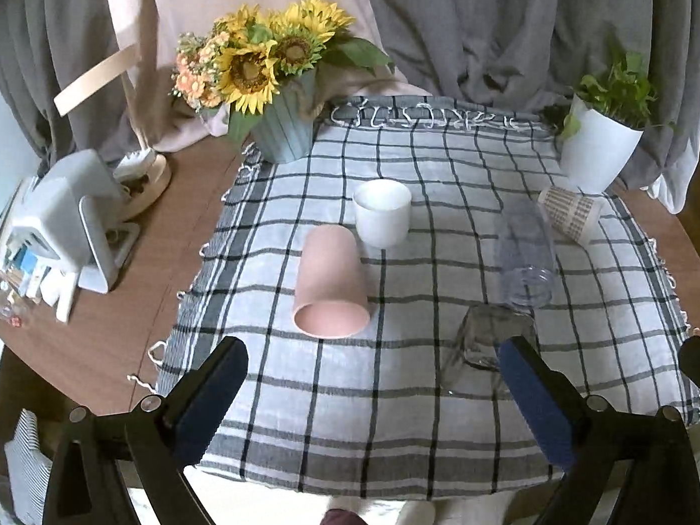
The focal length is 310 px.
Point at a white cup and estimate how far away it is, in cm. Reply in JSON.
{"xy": [381, 199], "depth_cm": 37.7}
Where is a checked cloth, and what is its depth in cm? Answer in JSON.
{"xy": [347, 416], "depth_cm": 26.4}
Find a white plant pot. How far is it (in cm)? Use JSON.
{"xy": [595, 154], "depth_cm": 39.9}
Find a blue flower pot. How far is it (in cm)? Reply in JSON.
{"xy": [283, 134], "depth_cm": 46.3}
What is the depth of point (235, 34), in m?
0.292
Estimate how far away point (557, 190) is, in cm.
37.8
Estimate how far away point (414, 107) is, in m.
0.558
